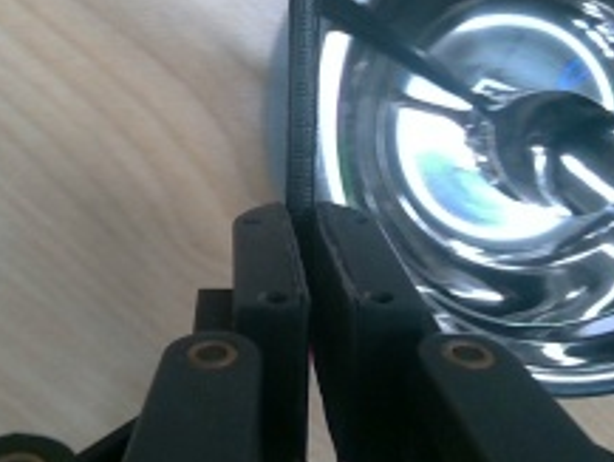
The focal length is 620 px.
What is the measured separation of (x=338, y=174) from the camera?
15.1 centimetres

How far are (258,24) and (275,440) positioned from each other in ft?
0.475

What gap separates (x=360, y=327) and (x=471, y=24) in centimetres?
14.2

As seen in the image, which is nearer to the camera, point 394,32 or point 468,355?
point 468,355

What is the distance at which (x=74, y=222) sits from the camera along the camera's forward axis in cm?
19.3

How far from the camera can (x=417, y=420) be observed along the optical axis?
7.5cm

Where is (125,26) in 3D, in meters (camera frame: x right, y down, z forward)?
(-0.057, -0.064, 0.186)

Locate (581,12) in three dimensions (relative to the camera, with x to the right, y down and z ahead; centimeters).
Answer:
(8.0, -6.5, 18.9)

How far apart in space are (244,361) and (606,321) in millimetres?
143

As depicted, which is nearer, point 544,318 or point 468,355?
point 468,355

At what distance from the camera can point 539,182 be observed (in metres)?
0.193

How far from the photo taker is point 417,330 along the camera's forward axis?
7.7 cm

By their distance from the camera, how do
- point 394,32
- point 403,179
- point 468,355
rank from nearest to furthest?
1. point 468,355
2. point 394,32
3. point 403,179

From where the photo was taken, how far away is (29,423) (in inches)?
7.89

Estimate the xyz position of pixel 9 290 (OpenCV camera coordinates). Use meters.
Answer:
(-0.098, 0.020, 0.193)

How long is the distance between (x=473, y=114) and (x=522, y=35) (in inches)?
1.08

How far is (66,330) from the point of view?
0.648 ft

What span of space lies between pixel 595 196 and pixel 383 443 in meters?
0.143

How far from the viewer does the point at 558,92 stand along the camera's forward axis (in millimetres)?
189

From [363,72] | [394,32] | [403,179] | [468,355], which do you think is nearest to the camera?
[468,355]

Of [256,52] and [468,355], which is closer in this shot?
[468,355]

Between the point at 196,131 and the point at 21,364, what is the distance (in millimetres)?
97

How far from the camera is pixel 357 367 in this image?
0.077m
